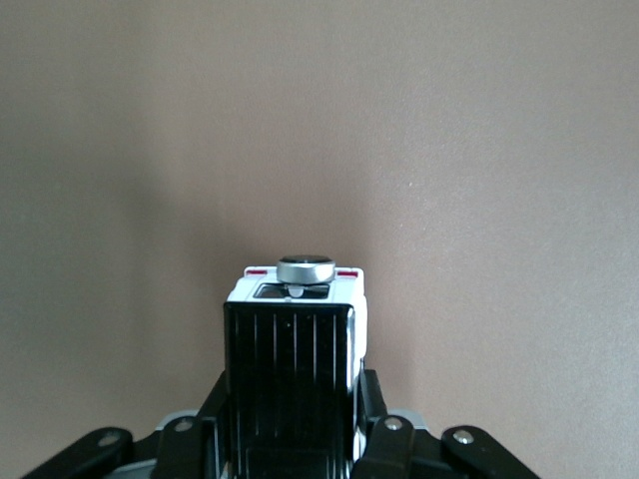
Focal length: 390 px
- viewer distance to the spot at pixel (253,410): 12.0 centimetres
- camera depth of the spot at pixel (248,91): 16.0 centimetres
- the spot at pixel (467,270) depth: 16.0 centimetres
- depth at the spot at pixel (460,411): 16.5 centimetres
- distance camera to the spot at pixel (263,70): 15.9 centimetres
